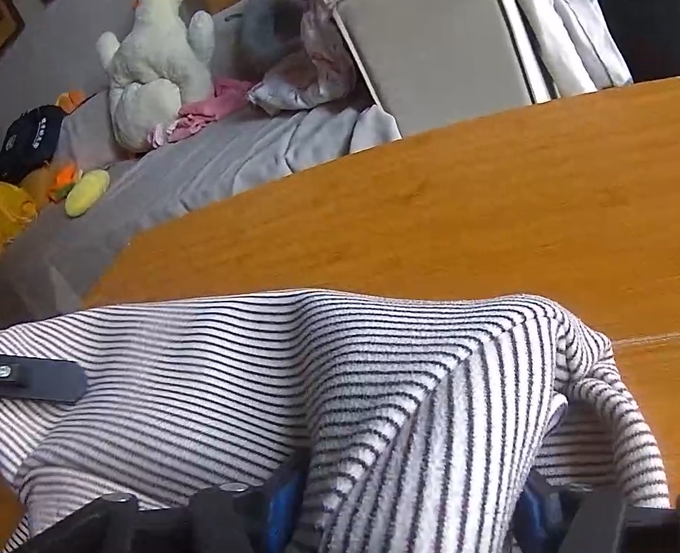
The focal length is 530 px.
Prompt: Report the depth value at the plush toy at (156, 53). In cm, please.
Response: Looks like 140.0 centimetres.

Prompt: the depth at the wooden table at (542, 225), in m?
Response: That's 0.257 metres.

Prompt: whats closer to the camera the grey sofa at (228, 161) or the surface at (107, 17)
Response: The grey sofa at (228, 161) is closer.

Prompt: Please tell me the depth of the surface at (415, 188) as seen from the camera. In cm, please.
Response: The surface at (415, 188) sits about 35.0 centimetres away.

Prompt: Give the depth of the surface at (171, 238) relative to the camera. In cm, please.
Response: Estimated at 51.7 centimetres.

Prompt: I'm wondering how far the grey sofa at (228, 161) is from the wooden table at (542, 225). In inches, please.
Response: Close to 32.8 inches.

